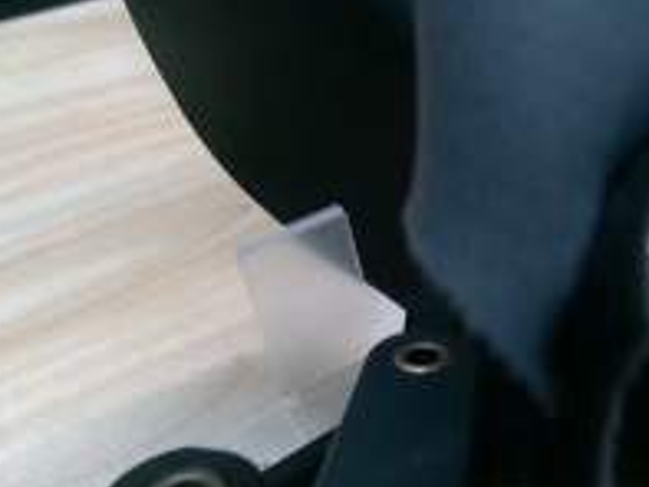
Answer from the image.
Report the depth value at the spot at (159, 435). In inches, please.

Somewhere near 8.5 in.

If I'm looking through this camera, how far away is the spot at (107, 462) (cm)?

21.4 cm from the camera.

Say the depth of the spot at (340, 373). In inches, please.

Approximately 8.6 in.

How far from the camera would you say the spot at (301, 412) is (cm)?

The camera is 21.5 cm from the spot at (301, 412).

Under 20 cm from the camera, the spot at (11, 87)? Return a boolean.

false

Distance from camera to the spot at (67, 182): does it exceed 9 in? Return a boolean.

true

